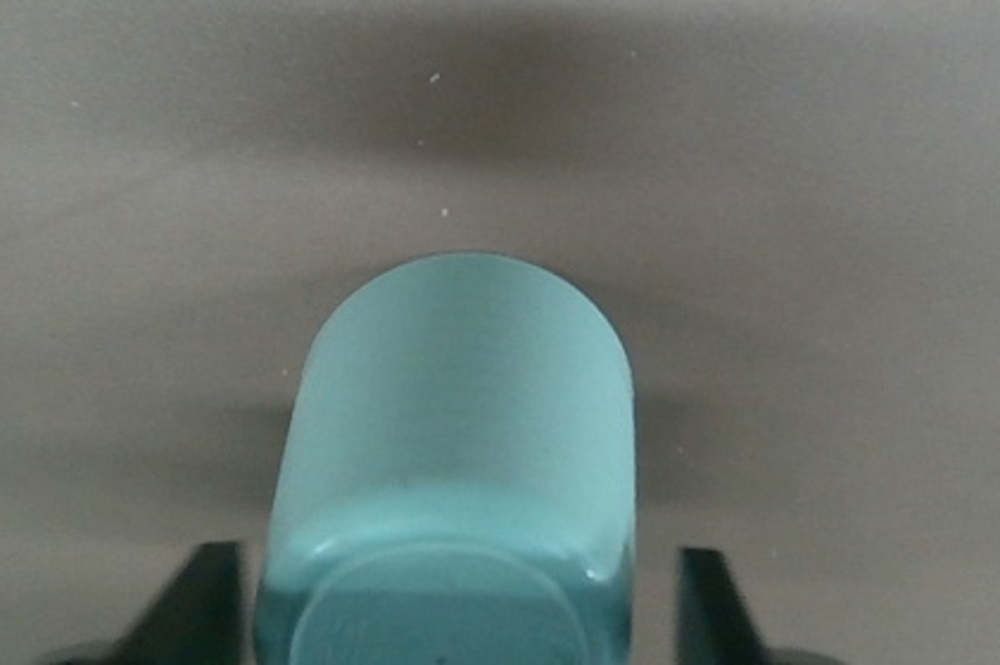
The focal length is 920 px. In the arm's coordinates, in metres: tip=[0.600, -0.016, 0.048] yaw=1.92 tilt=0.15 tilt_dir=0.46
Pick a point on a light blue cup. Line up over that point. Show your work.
Light blue cup: at (440, 616)
Going straight down, the gripper lands at: (468, 585)
Gap right in the image ≈ -0.003 m
Gap up in the image ≈ 0.016 m, after correcting for the viewing angle (in raw pixels, the point is below the landing spot)
Image right, in the arm's axes = (cos(yaw), sin(yaw)) = (cos(1.92), sin(1.92)) = (-0.342, 0.940)
Image up, in the arm's axes = (-sin(yaw), cos(yaw)) = (-0.940, -0.342)
Move = gap right * image right + gap up * image up = -0.003 * (-0.342, 0.940) + 0.016 * (-0.940, -0.342) = (-0.014, -0.008) m
Goal = tip + move = (0.600, -0.016) + (-0.014, -0.008) = (0.586, -0.024) m
Length of the move = sqrt((-0.014)^2 + (-0.008)^2) = 0.016 m
Lined up to begin with (within 0.02 m)? 0.016 < 0.02, so yes
